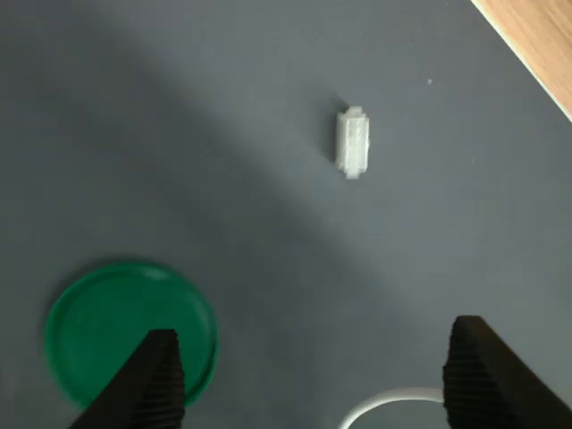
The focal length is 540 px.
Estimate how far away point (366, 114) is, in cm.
25.3
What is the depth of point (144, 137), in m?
0.25
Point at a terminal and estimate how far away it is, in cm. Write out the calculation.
Pixel: (353, 143)
Opposite edges: (352, 106), (352, 179)
Apparent size = 179 - 106 = 73 px
Actual size ≈ 3.3 cm
Depth = focal length × actual size / apparent size = 540 × 3.3 / 73 = 24.4 cm
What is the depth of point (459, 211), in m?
0.27
